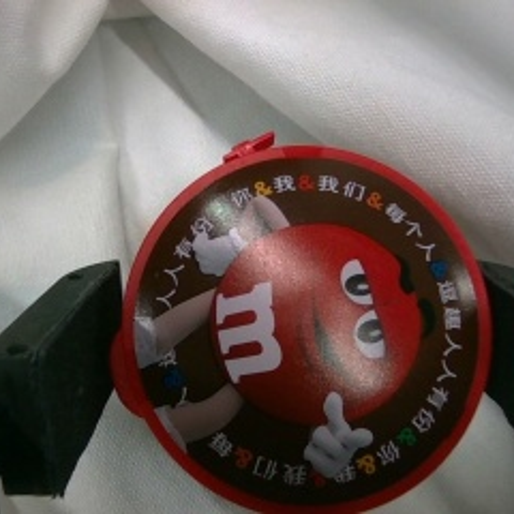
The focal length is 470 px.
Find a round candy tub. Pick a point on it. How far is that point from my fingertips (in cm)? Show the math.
Where the fingertips would meet: at (290, 283), depth ≈ 11.2 cm
Round candy tub: at (305, 354), depth ≈ 7.6 cm
Ahead = object depth − fingertip depth = 7.6 − 11.2 = -3.6 cm
Right of the fingertips ≈ 0.0 cm
Down from the fingertips ≈ 0.9 cm
Distance = √(ahead² + right² + down²) = √((-3.6)² + 0.0² + 0.9²) = 3.7 cm
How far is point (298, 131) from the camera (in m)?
0.160
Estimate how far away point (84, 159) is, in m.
0.148
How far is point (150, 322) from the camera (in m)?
0.078
